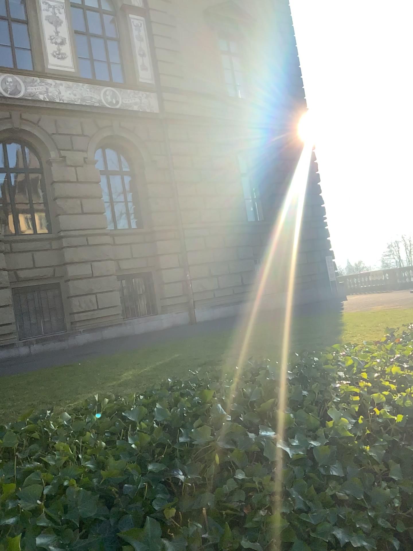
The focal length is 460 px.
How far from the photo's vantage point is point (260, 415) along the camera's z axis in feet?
4.09

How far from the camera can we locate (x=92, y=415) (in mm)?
1331

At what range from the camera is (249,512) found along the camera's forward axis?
0.89m

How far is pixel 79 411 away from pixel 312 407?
69cm

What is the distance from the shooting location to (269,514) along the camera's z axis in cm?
89

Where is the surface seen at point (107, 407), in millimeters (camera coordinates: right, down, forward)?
(-313, 439, 1465)

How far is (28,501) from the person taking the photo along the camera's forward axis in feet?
2.87

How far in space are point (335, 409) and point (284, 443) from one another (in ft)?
0.83

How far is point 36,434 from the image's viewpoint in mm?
1277

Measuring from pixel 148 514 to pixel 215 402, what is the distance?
418 mm

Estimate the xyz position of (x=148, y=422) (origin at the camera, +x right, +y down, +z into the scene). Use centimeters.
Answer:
(-15, 39, 118)

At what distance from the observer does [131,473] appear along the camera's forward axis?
3.22 ft

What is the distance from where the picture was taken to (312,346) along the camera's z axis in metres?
1.89

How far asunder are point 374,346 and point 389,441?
28.5 inches

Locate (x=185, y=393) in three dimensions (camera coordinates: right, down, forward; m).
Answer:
(-0.06, 0.39, 1.42)

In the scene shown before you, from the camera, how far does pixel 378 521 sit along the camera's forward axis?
959mm
